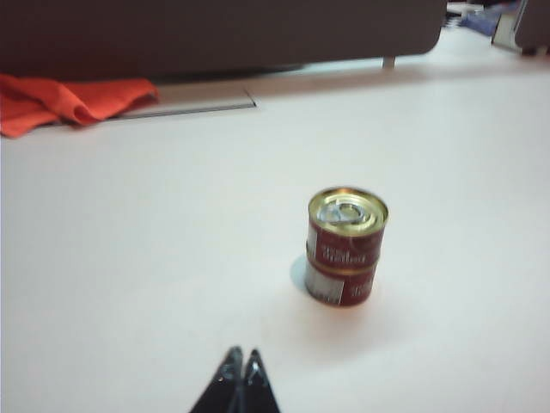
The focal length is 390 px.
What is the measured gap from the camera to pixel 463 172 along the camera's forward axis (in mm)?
454

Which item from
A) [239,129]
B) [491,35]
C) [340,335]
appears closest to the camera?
[340,335]

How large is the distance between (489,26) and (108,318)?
1.206 meters

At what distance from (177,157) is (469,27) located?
1056mm

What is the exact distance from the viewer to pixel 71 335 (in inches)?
10.40

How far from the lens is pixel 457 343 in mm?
264

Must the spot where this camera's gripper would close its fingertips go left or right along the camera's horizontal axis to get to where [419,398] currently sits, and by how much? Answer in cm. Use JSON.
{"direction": "right", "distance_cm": 9.0}

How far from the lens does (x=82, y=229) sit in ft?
1.172

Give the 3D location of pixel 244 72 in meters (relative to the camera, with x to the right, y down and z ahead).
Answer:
(-0.072, -0.257, 0.746)

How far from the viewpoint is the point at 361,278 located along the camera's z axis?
269 mm

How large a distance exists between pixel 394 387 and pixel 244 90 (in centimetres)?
55.1

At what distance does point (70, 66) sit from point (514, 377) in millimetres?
695

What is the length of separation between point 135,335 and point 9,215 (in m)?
0.209

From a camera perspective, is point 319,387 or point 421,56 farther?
point 421,56

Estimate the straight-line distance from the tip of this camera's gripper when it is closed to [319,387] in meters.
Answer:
0.161

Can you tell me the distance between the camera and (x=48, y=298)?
290 mm

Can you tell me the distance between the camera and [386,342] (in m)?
0.263

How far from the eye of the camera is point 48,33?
1.920ft

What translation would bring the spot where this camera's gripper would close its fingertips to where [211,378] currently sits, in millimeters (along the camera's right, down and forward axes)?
(-34, 66, 145)

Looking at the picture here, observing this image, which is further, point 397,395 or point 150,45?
point 150,45

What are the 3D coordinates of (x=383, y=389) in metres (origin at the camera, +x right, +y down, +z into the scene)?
(0.061, 0.109, 0.236)

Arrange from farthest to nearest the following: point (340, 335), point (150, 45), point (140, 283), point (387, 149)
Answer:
point (150, 45)
point (387, 149)
point (140, 283)
point (340, 335)

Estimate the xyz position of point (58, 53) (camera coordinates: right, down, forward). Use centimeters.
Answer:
(-34.7, -23.8, 60.6)

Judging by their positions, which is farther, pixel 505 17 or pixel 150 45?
pixel 505 17

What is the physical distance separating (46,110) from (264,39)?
0.365 metres

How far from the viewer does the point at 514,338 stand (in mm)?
268

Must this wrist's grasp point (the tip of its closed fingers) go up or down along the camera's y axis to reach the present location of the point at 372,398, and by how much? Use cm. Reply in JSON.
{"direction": "down", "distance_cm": 7.5}
